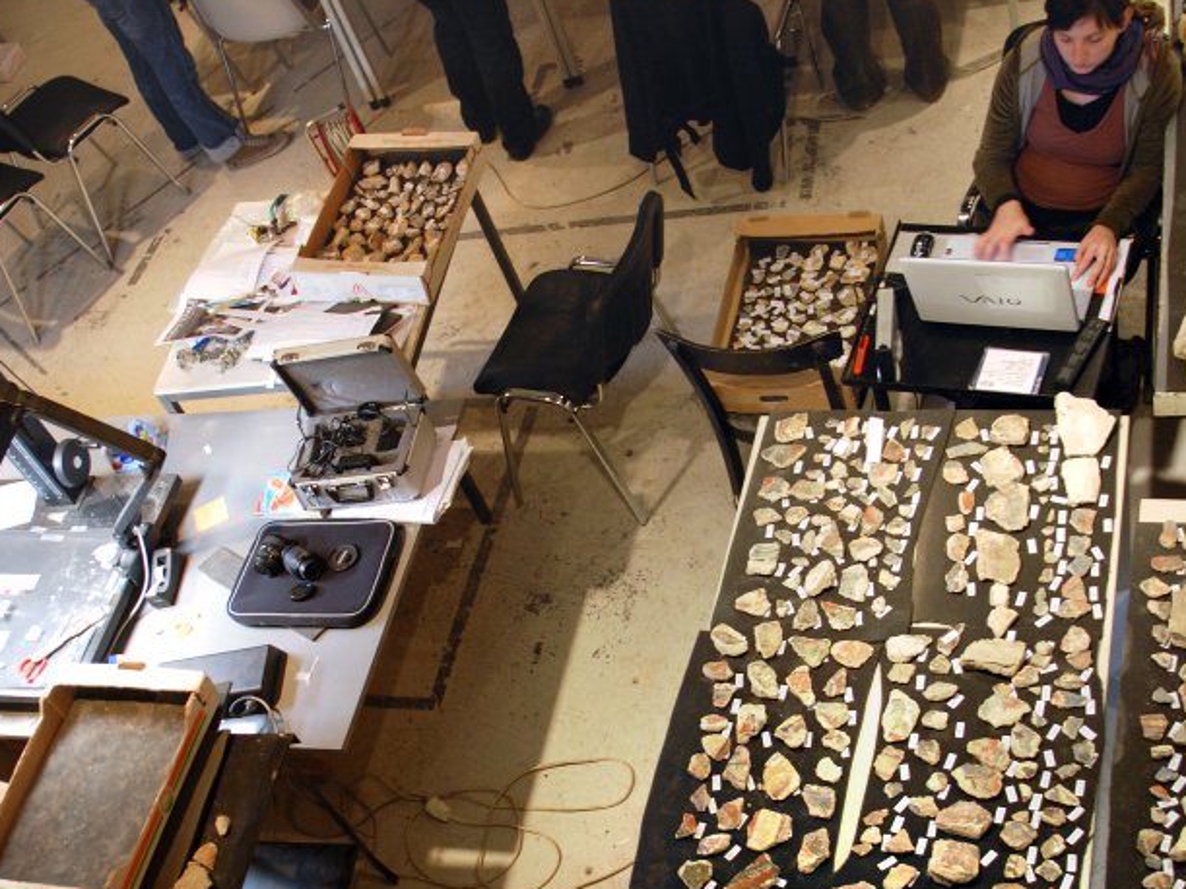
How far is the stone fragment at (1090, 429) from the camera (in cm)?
262.9
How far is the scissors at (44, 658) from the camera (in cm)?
336.1
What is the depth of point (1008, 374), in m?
3.033
